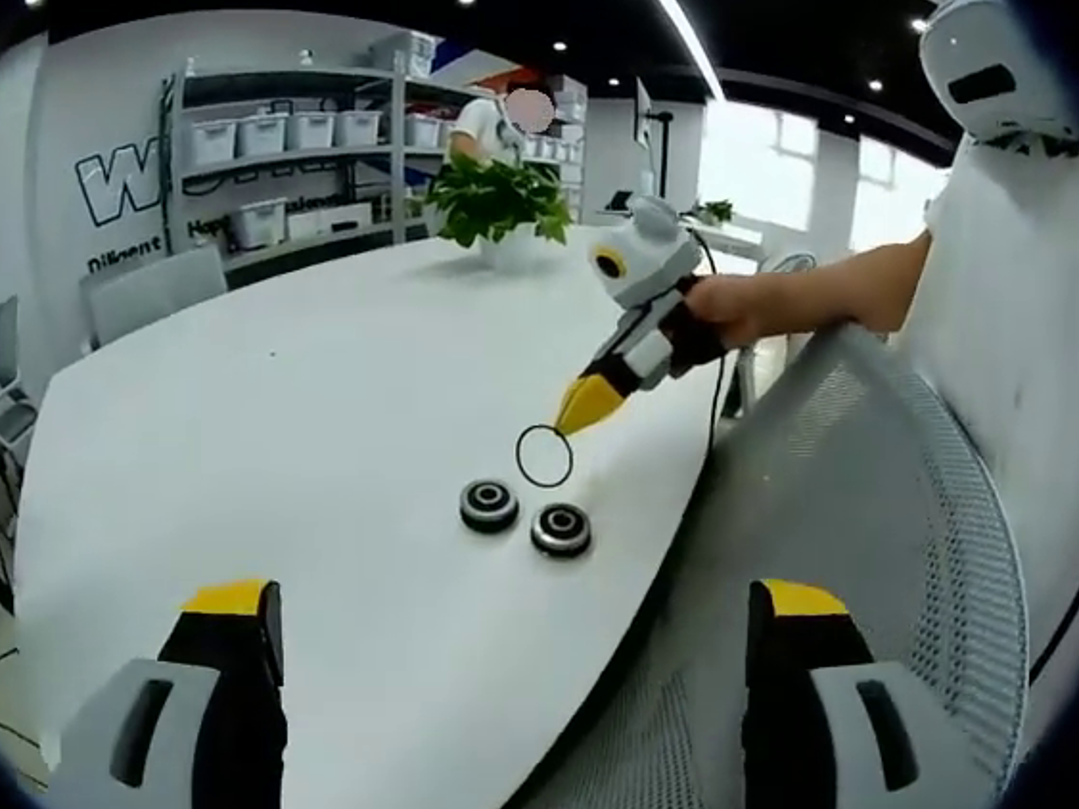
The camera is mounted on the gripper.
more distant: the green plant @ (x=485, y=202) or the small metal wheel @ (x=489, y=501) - the green plant
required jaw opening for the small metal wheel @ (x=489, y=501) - 42 mm
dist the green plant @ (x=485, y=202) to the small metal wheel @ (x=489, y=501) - 809 mm
